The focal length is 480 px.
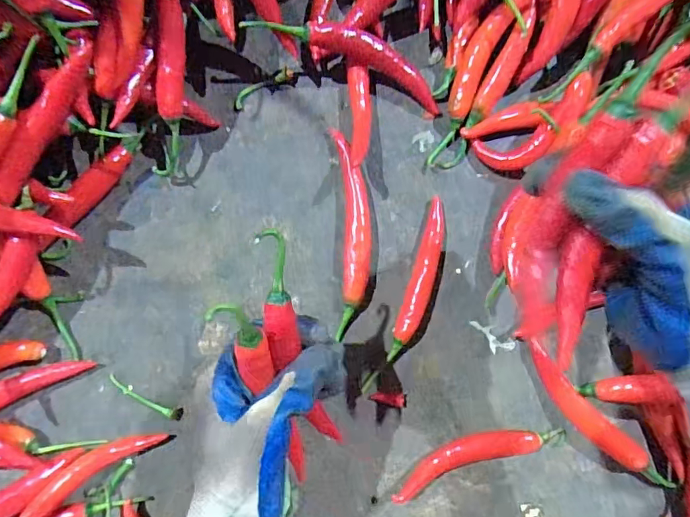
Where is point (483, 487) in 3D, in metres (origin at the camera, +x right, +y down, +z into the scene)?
(0.113, 0.187, 0.394)

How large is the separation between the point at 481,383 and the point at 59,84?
1.269 ft

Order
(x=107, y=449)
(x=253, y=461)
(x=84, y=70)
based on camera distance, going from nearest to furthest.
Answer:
(x=253, y=461), (x=84, y=70), (x=107, y=449)

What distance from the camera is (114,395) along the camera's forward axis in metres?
0.385

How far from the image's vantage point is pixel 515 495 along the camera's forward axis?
398 millimetres

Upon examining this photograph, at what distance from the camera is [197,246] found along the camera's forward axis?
39.1 centimetres

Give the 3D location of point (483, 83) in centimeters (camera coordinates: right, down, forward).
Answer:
(11.3, -14.2, 38.7)

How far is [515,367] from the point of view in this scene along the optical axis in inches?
15.79

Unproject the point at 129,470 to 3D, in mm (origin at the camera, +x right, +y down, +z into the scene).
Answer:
(-172, 169, 382)

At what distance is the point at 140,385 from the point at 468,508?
0.934ft

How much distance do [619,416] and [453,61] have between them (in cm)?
32.9

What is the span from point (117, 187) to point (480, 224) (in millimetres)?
302

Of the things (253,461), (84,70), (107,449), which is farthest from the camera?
(107,449)

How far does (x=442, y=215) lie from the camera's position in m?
0.398

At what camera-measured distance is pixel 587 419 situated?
38.4cm

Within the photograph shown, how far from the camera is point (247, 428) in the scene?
0.260 metres

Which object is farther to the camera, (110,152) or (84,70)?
(110,152)

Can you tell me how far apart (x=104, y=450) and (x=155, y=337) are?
0.304 feet

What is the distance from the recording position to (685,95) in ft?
1.259

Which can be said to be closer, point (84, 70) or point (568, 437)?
point (84, 70)

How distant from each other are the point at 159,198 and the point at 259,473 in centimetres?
24.0

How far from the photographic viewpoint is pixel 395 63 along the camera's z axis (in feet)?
1.261
